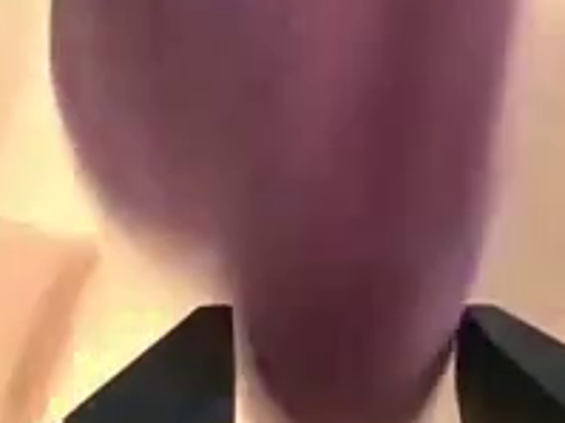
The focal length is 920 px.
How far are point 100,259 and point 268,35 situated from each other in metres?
0.160

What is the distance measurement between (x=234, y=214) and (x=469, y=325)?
29 millimetres

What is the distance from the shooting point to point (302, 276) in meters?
0.095

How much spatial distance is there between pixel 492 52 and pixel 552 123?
5.71 inches

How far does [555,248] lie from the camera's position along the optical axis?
0.213 metres

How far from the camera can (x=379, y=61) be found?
0.086m

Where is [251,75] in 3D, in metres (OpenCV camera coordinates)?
(-0.003, -0.013, 0.087)

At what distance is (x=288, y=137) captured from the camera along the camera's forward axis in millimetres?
89

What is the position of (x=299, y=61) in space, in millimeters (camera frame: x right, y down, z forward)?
(2, -14, 86)

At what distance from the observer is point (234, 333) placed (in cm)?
9.7

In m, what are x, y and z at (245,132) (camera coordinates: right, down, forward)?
(-0.004, -0.008, 0.089)

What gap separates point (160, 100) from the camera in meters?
0.090

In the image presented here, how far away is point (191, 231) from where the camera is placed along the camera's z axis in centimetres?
9.5

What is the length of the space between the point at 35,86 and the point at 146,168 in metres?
0.181

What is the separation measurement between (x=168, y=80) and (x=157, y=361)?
0.027m

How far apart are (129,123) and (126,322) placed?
14.2cm

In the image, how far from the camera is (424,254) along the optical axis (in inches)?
3.71

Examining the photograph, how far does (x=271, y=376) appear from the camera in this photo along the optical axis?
101 mm
